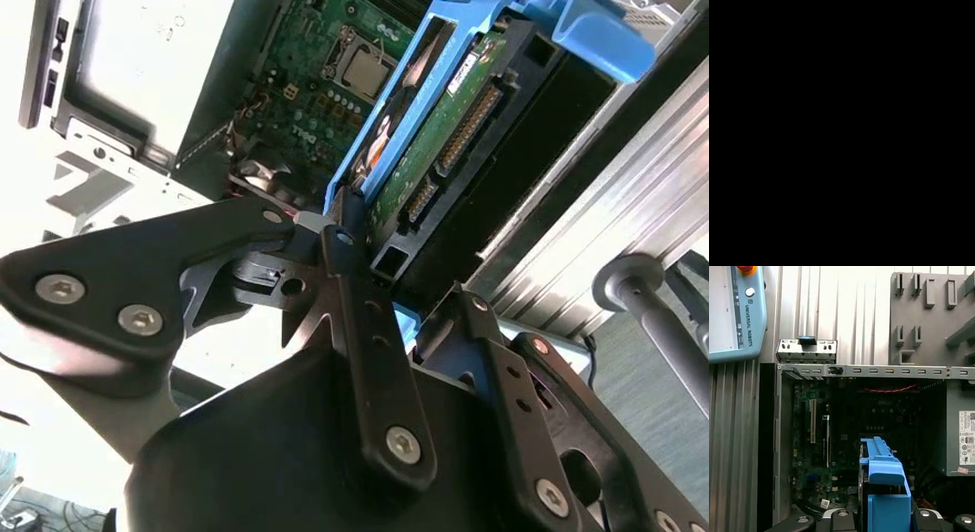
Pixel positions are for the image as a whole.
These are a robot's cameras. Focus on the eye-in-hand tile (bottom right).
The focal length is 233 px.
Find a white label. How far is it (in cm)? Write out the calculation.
Location: (973, 431)
Opposite edges: (973, 411), (973, 464)
Apparent size = 464 - 411 = 53 px
Real size ~ 7.7 cm
Depth = focal length * real size / apparent size = 233 * 7.7 / 53 = 33.9 cm
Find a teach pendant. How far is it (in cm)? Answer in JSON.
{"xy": [714, 313], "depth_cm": 44.1}
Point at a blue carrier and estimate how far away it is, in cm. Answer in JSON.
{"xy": [886, 494], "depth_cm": 11.3}
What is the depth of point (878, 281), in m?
0.495
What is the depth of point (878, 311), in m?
0.492
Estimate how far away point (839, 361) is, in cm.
48.4
